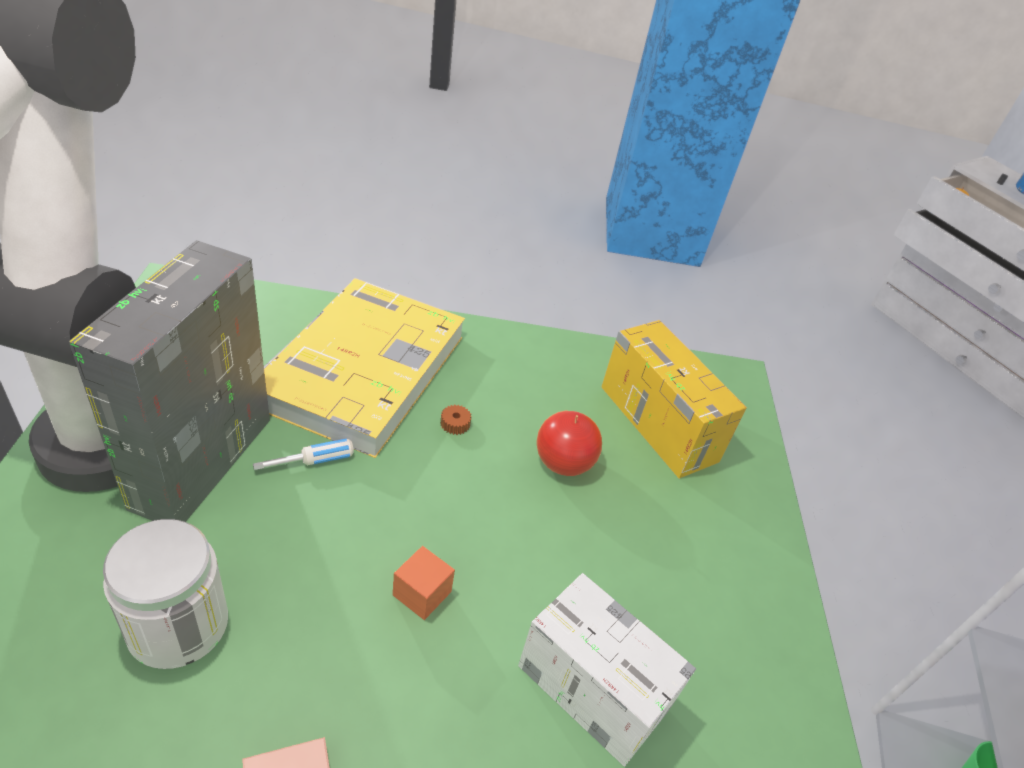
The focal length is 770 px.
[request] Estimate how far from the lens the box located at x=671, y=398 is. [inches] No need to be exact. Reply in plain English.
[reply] Looks like 34 inches.
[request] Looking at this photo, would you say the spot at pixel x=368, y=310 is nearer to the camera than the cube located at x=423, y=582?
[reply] no
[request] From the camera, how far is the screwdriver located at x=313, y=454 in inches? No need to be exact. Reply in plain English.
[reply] Somewhere near 32 inches.
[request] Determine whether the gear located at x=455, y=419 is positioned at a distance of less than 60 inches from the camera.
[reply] yes
